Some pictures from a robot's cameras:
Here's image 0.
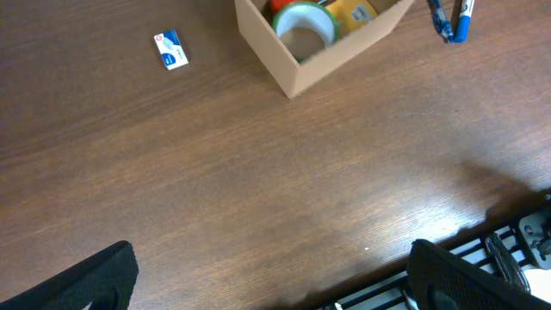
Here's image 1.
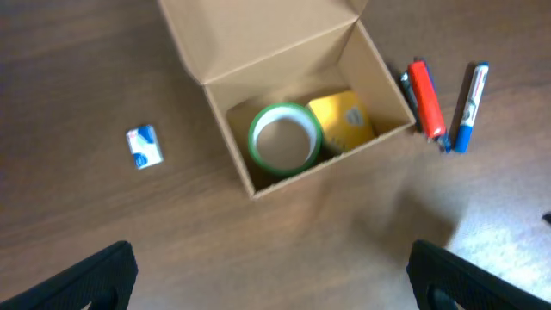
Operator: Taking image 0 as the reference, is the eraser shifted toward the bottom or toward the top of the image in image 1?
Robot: toward the bottom
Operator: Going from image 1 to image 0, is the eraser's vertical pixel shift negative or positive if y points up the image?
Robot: positive
